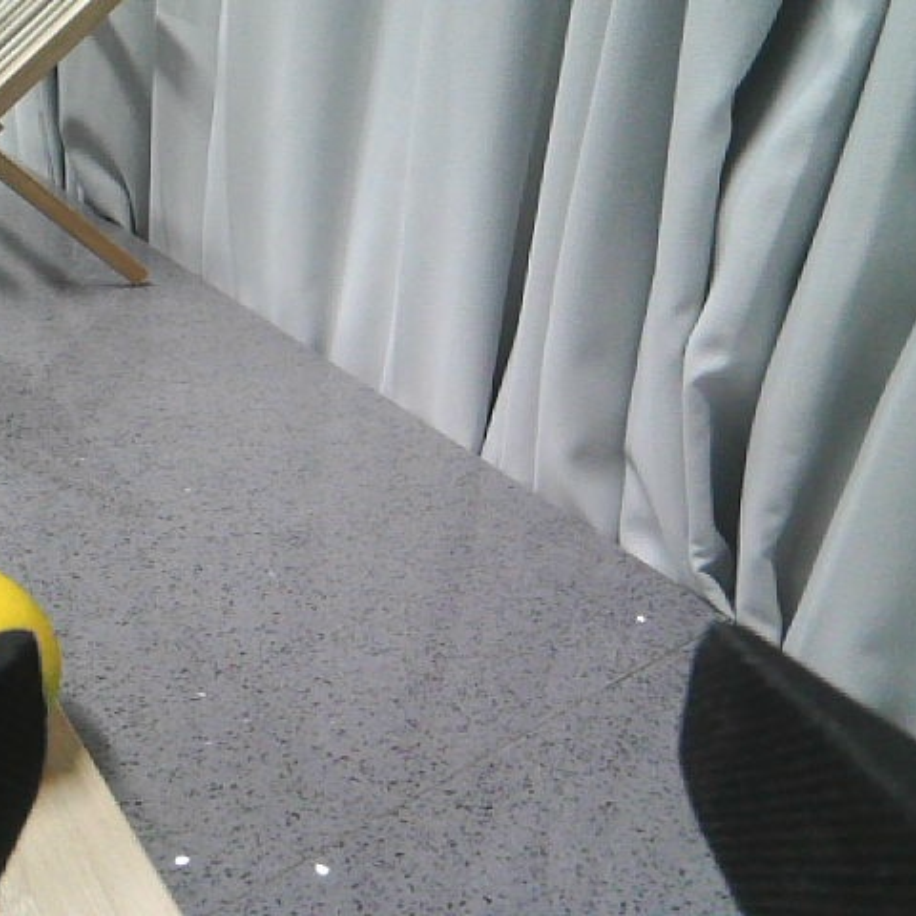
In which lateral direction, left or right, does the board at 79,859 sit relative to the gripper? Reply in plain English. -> To bring the tool in line with the board at 79,859, nudge it left.
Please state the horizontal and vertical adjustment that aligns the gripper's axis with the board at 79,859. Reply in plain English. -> In the end effector's frame, pointing the fingers straight at the board at 79,859 calls for a shift of 0.098 m to the left and 0.169 m down.
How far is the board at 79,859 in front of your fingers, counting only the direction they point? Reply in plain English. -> The approach depth from the fingertips to the board at 79,859 is about 0.146 m.
